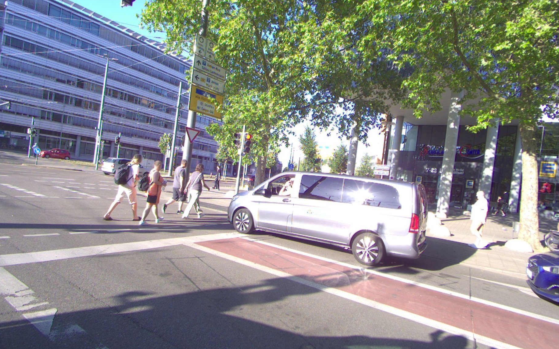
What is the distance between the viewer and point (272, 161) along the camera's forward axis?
1981 inches

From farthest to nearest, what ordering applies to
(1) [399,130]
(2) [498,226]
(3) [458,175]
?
1. (1) [399,130]
2. (3) [458,175]
3. (2) [498,226]

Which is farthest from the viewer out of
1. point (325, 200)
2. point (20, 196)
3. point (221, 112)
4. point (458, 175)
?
point (458, 175)

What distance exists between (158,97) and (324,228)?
6783 centimetres

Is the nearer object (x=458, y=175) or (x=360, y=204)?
(x=360, y=204)

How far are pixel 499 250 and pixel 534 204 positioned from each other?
107 inches

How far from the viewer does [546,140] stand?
35.9 metres

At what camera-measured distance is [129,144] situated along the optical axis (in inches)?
2491

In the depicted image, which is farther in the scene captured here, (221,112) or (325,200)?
(221,112)

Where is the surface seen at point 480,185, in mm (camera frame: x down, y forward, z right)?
(1057, 30253, 20310)

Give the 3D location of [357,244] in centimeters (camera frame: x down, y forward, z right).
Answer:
(148, 655, 171)

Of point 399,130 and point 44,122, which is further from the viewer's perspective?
point 44,122

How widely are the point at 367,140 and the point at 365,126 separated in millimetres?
918

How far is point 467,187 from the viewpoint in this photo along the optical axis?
101 feet

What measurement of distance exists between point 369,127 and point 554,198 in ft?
77.0

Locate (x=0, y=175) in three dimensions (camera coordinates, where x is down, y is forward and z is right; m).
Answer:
(0.05, 14.63, -13.50)

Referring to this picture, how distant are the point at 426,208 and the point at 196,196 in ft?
21.4

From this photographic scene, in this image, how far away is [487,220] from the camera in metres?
9.64

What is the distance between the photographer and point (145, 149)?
218 ft

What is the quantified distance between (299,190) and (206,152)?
247 ft

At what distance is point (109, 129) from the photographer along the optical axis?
58.6 meters

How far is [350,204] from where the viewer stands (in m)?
6.66

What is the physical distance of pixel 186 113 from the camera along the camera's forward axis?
7325 centimetres
